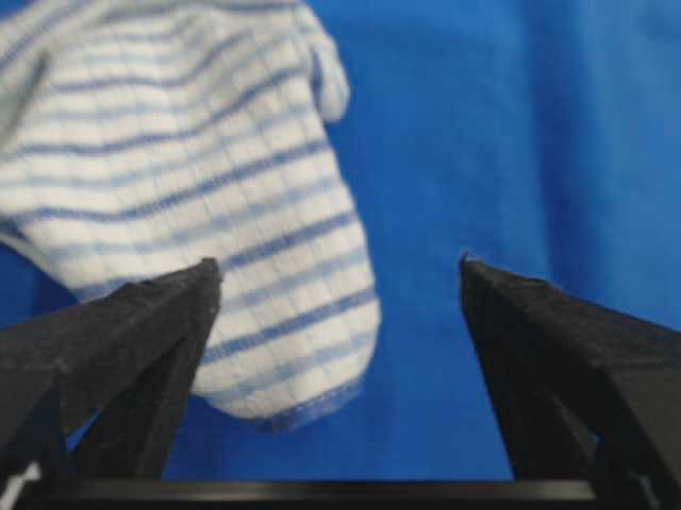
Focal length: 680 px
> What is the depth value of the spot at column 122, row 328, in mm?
Close to 112 mm.
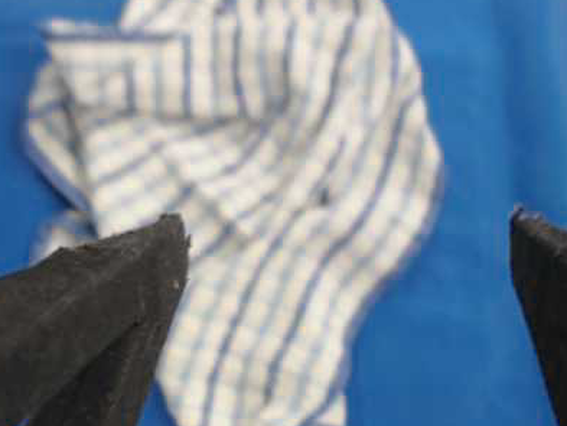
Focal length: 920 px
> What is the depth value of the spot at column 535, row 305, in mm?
Close to 148 mm.
